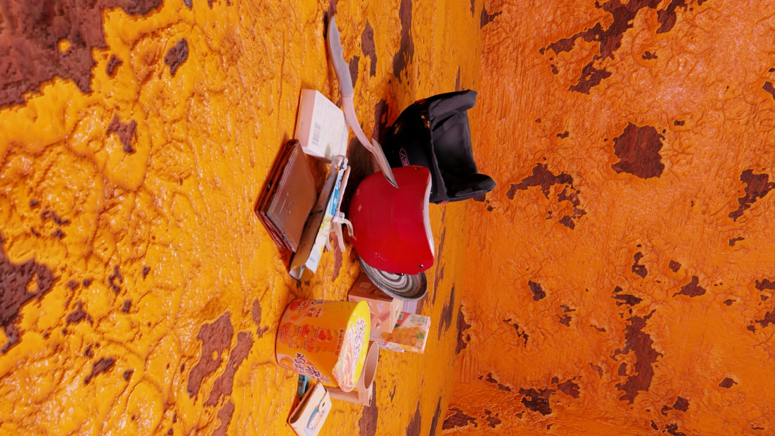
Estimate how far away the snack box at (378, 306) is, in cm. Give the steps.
Opposite edges: (350, 289), (396, 322)
Physical size parallel to the image plane ~ 11.8 cm
Size in pixels = sqrt((396 - 350)**2 + (322 - 289)**2) = 57 px
Focal length ~ 560 px
Distance = focal length * physical size / size in pixels = 560 * 11.8 / 57 = 115.9 cm
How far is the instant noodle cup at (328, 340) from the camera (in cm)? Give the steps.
Opposite edges: (275, 345), (368, 345)
Physical size parallel to the image plane ~ 14.2 cm
Size in pixels = 368 - 275 = 93 px
Distance = focal length * physical size / size in pixels = 560 * 14.2 / 93 = 85.5 cm
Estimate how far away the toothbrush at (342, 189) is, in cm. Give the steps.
Opposite edges: (349, 165), (338, 219)
Physical size parallel to the image plane ~ 9.2 cm
Size in pixels = sqrt((349 - 338)**2 + (219 - 165)**2) = 55 px
Distance = focal length * physical size / size in pixels = 560 * 9.2 / 55 = 93.7 cm
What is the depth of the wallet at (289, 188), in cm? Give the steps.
Opposite edges: (292, 139), (294, 252)
Physical size parallel to the image plane ~ 15.3 cm
Size in pixels = sqrt((294 - 292)**2 + (252 - 139)**2) = 113 px
Distance = focal length * physical size / size in pixels = 560 * 15.3 / 113 = 75.8 cm
